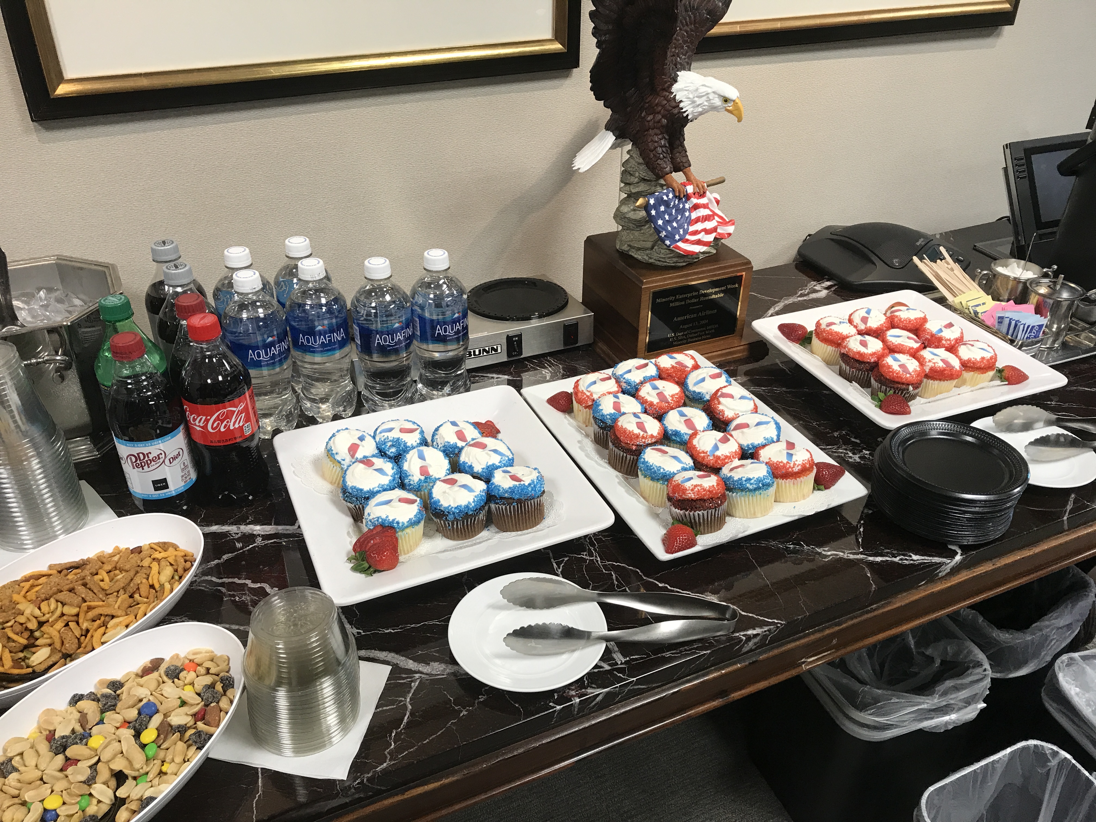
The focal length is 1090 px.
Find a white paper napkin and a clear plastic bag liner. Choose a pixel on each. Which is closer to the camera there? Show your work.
White paper napkin: pixel (310, 764), depth ~ 98.3 cm
Clear plastic bag liner: pixel (904, 683), depth ~ 150.2 cm
Comparison: 98.3 < 150.2
Closer: white paper napkin
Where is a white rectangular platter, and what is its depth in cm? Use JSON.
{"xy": [435, 550], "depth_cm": 115.3}
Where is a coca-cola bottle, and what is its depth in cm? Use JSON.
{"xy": [221, 417], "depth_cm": 117.3}
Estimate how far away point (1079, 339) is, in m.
1.559
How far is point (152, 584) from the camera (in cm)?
109.2
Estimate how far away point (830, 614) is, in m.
1.139
